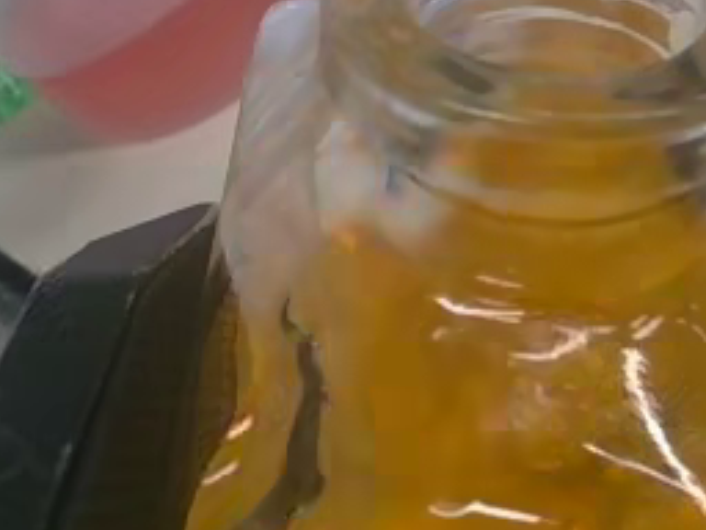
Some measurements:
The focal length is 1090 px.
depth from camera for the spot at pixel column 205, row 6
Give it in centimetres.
About 34 cm.
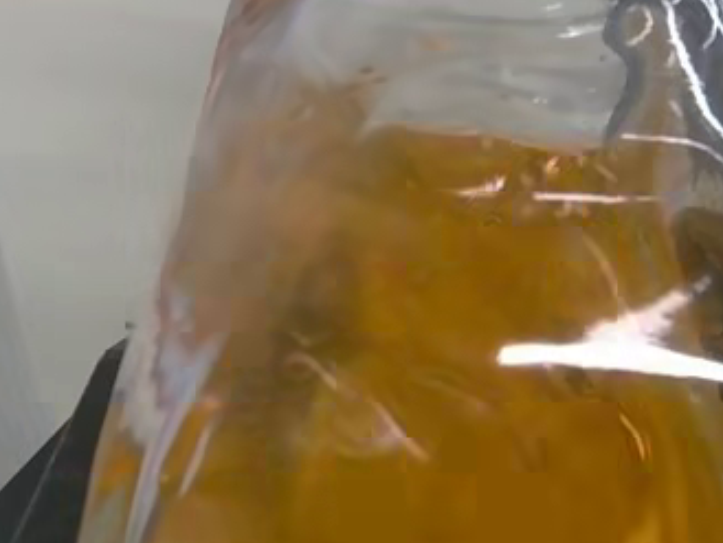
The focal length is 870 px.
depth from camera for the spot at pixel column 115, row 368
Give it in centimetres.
About 7 cm.
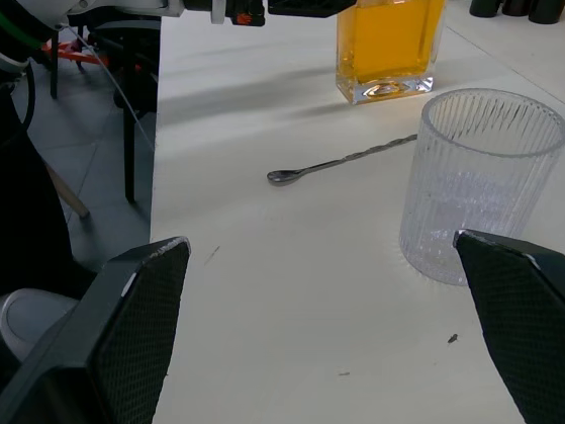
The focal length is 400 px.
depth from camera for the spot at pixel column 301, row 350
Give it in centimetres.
About 21 cm.
